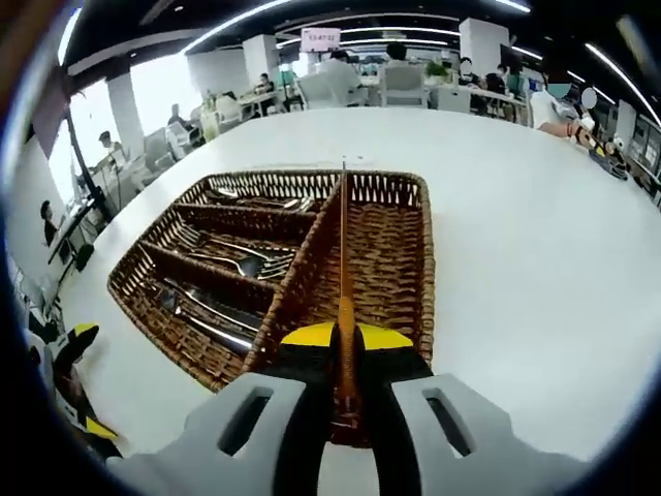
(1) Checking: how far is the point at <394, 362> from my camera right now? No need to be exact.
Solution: ~7 cm
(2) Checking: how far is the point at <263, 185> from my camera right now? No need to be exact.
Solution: ~30 cm
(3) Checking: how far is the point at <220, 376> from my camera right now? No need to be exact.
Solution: ~13 cm
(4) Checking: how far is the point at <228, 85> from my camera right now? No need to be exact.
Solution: ~384 cm
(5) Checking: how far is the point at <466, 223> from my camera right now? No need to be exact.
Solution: ~24 cm
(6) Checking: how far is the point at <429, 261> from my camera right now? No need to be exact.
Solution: ~14 cm
